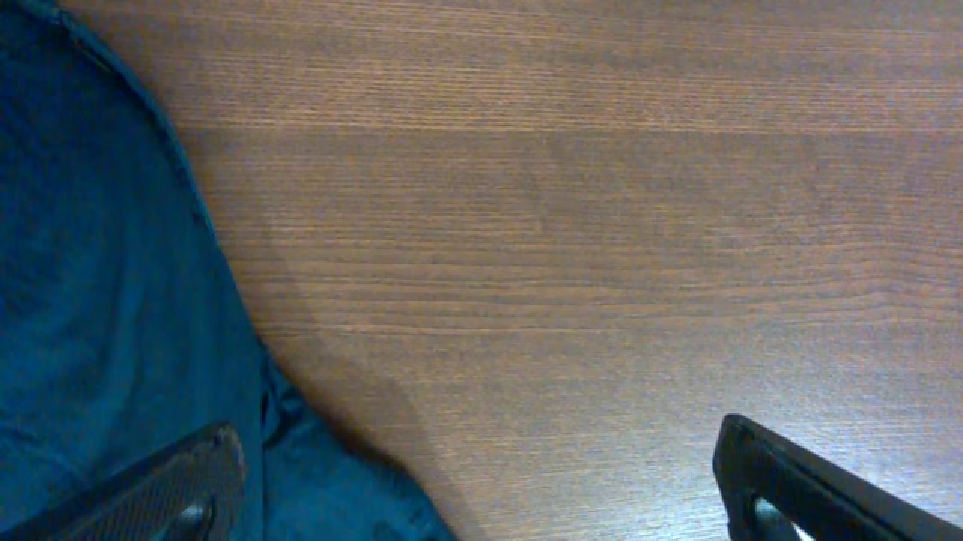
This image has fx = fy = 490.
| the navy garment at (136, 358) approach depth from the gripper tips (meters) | 0.101 |
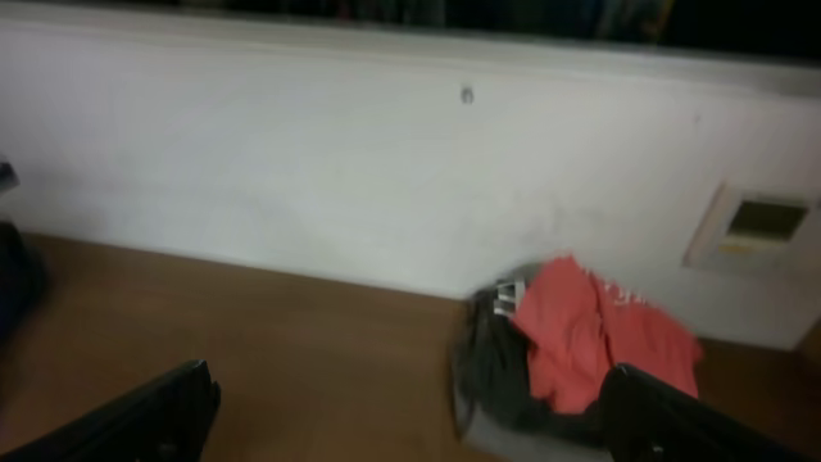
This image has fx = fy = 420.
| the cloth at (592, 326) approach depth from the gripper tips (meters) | 0.322 |
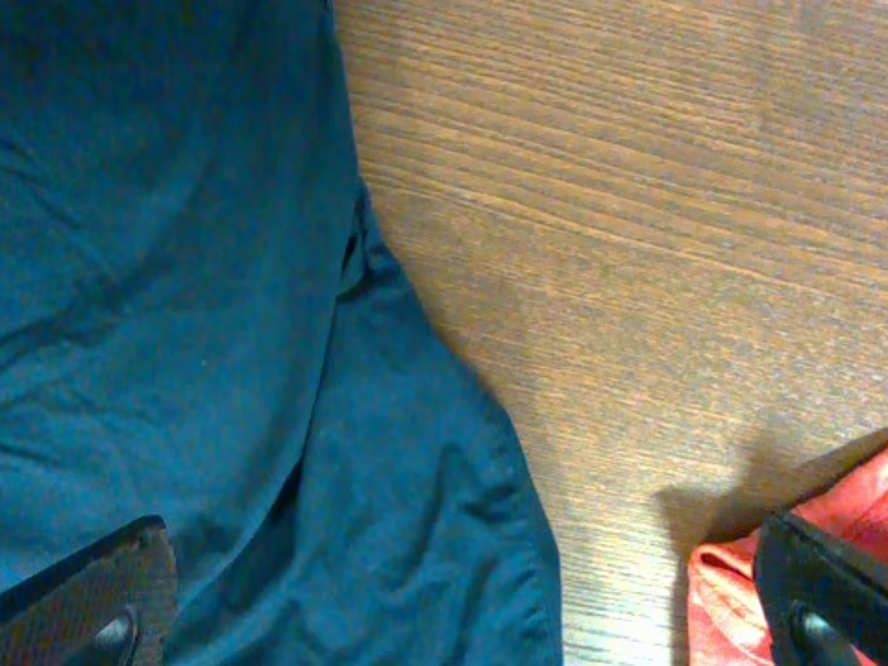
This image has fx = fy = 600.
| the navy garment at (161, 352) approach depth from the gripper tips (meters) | 0.112 |
